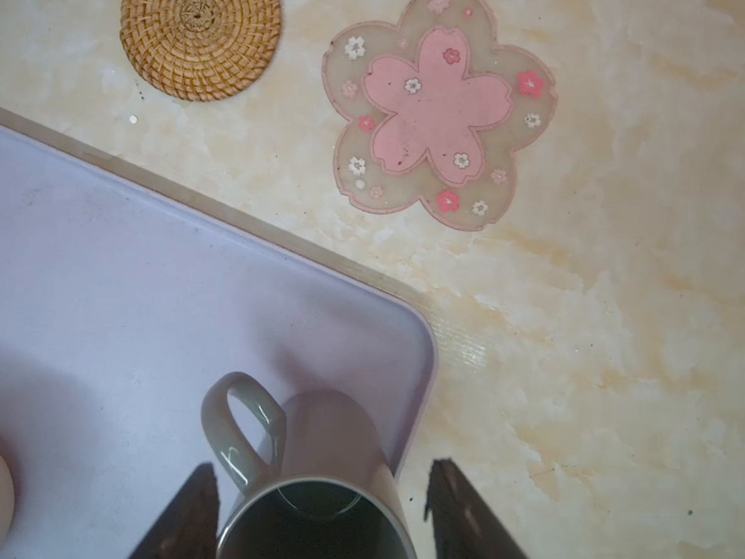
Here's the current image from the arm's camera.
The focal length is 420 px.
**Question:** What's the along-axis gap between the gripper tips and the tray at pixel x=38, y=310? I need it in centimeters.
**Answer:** About 17.1 cm along the axis.

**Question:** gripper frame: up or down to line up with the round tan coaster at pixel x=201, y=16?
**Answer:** It's up.

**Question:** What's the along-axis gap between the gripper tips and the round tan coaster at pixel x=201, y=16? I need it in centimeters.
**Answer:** About 25.7 cm along the axis.

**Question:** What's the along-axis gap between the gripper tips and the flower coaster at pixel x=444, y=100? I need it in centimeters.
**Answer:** About 22.9 cm along the axis.

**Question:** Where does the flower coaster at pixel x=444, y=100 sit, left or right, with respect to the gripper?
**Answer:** Right, no doubt.

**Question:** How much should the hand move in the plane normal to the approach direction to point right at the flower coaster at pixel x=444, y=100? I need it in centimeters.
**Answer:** It's 8.4 cm right and 4.1 cm up in the gripper's frame.

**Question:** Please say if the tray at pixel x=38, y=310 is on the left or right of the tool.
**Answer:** The tray at pixel x=38, y=310? left.

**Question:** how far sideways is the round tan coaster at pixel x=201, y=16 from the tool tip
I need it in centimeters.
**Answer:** About 7.8 cm left, I think.

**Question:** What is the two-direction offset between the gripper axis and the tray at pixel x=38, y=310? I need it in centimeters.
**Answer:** To line the gripper up with the tray at pixel x=38, y=310 in its own frame, it should move 18.5 cm left and 7.3 cm down.

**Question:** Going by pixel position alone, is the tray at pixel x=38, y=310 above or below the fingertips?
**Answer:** In the picture, the tray at pixel x=38, y=310 is above the fingertips.

